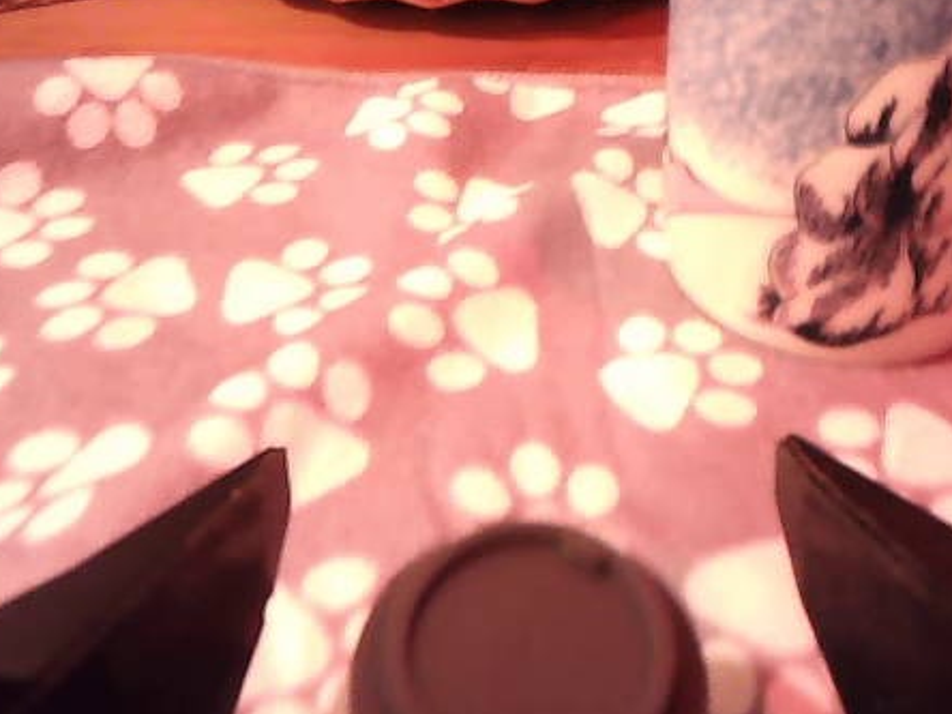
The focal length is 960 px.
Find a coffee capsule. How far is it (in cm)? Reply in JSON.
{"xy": [528, 652], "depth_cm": 9.7}
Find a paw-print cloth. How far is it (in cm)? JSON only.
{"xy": [224, 294], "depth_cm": 20.6}
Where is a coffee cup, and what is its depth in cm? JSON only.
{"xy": [903, 76], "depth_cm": 15.0}
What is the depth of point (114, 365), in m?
0.189
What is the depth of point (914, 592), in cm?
9.0
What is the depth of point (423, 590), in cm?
10.3
